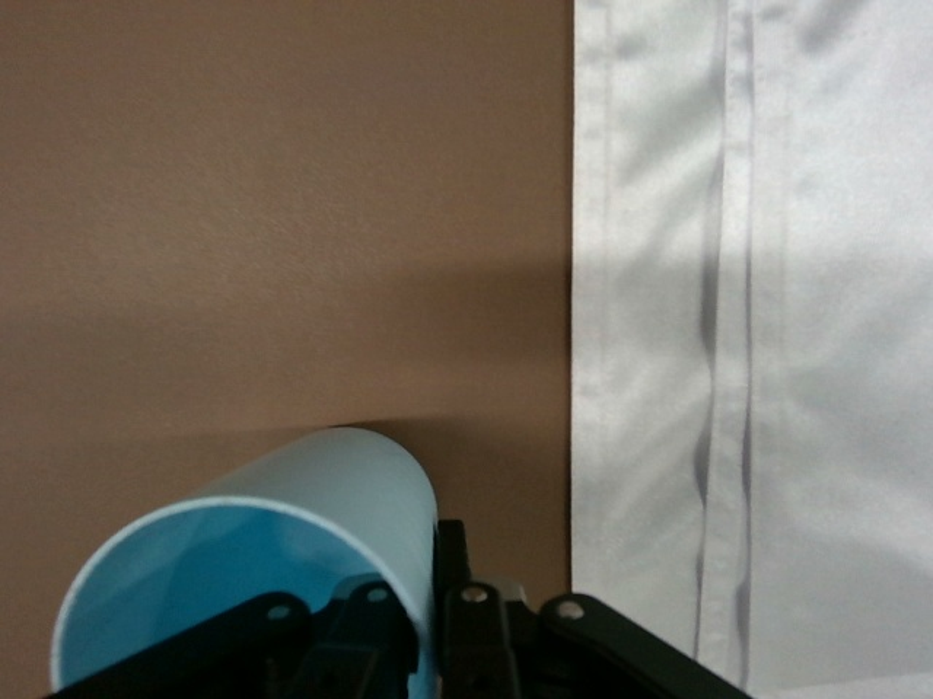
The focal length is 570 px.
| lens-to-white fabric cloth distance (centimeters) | 17 |
